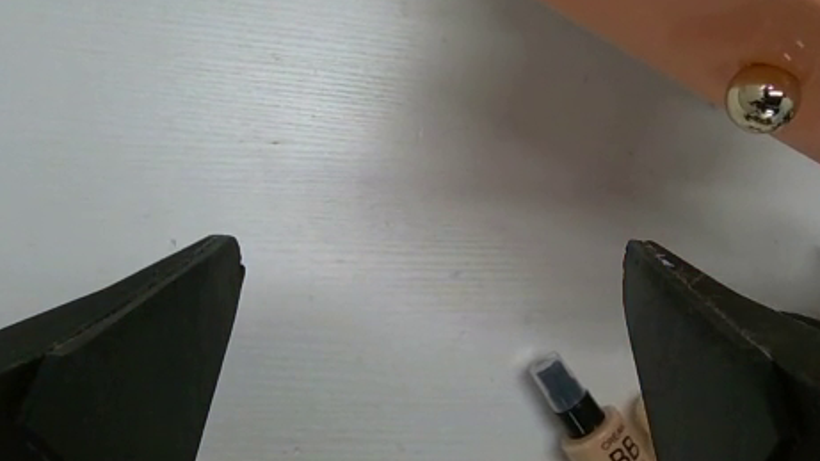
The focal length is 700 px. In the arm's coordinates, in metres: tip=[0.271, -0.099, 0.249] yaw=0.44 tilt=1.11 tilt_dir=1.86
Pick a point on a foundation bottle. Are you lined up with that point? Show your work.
Foundation bottle: pixel (602, 444)
Spot straight below the gripper: (318, 294)
Offset right in the image: about 0.146 m
Offset up in the image: about -0.078 m
Image right, in the arm's axes = (cos(yaw), sin(yaw)) = (cos(0.44), sin(0.44)) = (0.905, 0.426)
Image up, in the arm's axes = (-sin(yaw), cos(yaw)) = (-0.426, 0.905)
Move = offset right * image right + offset up * image up = 0.146 * (0.905, 0.426) + (-0.078) * (-0.426, 0.905) = (0.165, -0.008) m
New position = tip + move = (0.271, -0.099) + (0.165, -0.008) = (0.436, -0.107) m
Distance to move = sqrt(0.165^2 + (-0.008)^2) = 0.165 m
Lined up (within 0.02 m)? 0.165 >= 0.02, so no
